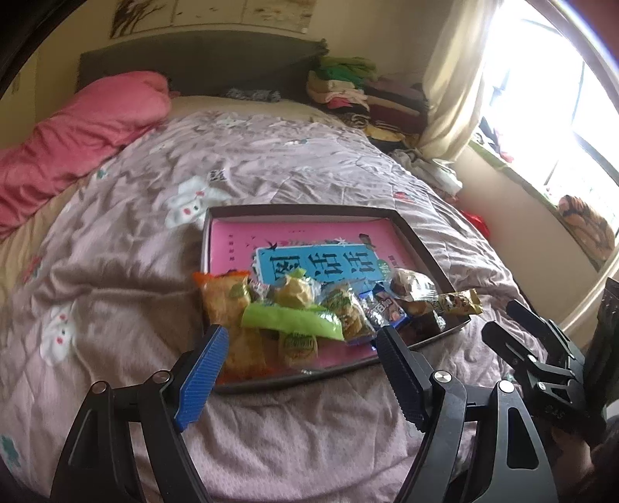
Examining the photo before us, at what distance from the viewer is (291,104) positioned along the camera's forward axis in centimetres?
139.7

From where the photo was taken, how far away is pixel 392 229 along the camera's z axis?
37.4 centimetres

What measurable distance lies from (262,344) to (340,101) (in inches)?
67.83

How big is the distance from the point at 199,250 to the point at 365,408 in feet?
0.821

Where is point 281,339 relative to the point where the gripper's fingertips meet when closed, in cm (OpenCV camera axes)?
(-1.9, 2.6, 5.9)

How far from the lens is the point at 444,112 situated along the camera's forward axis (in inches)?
49.62

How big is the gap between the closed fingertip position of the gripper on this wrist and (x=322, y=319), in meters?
0.054

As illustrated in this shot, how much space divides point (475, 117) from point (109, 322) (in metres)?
1.953

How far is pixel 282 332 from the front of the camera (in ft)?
0.625

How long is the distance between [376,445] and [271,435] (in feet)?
0.312

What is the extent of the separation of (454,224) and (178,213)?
56.5cm

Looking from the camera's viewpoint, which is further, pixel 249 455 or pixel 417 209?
pixel 417 209

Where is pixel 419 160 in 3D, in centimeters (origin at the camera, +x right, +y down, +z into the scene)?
(78.2, -70.7, 137.5)

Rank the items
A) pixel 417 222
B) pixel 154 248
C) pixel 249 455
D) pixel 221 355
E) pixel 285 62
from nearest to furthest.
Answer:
pixel 221 355, pixel 249 455, pixel 154 248, pixel 417 222, pixel 285 62

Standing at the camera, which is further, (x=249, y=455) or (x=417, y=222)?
(x=417, y=222)

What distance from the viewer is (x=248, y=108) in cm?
109.6

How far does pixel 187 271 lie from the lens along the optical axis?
233 mm

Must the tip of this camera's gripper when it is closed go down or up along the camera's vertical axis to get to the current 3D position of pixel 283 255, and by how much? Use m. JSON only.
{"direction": "up", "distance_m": 0.047}

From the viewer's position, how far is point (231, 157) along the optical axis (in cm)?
48.7

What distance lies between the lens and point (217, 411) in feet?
0.494

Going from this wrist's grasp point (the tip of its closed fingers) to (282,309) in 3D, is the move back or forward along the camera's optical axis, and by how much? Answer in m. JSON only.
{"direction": "forward", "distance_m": 0.052}

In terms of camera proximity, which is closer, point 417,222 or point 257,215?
point 257,215

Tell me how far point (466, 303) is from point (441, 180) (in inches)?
52.62

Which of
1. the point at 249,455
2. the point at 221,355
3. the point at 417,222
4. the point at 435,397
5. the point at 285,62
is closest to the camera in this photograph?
the point at 435,397

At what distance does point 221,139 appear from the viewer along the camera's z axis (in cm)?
55.9

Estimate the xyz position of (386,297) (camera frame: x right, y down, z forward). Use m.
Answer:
(0.090, 0.036, 0.250)

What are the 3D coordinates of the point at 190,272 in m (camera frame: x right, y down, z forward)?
(-0.121, 0.008, 0.234)
